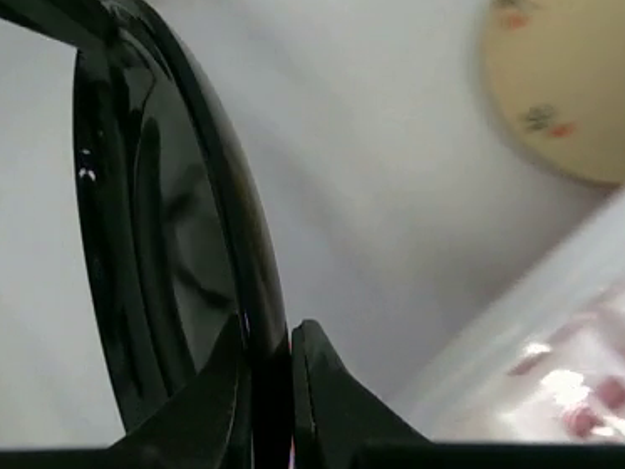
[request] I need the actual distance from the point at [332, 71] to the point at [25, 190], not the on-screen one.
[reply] 9.0 inches
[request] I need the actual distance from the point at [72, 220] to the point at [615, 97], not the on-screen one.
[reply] 13.2 inches
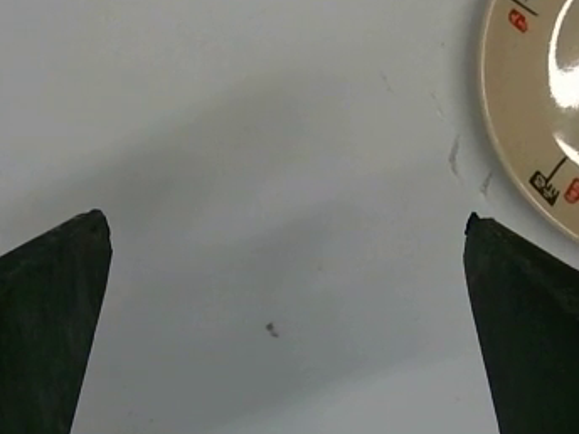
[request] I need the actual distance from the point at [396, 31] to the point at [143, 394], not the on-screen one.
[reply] 7.7 inches
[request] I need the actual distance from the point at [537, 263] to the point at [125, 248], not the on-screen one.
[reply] 8.7 inches
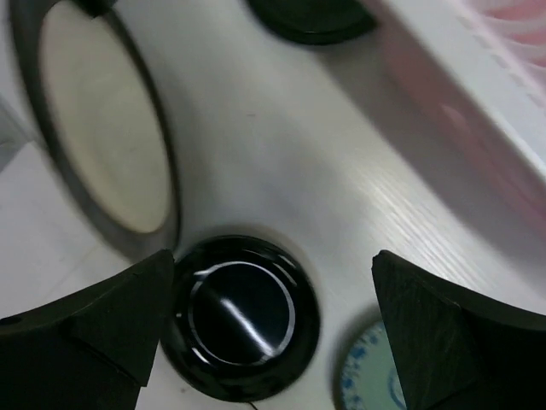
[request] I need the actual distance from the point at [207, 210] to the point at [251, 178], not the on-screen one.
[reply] 2.0 inches
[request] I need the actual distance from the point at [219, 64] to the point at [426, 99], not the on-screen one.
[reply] 7.0 inches
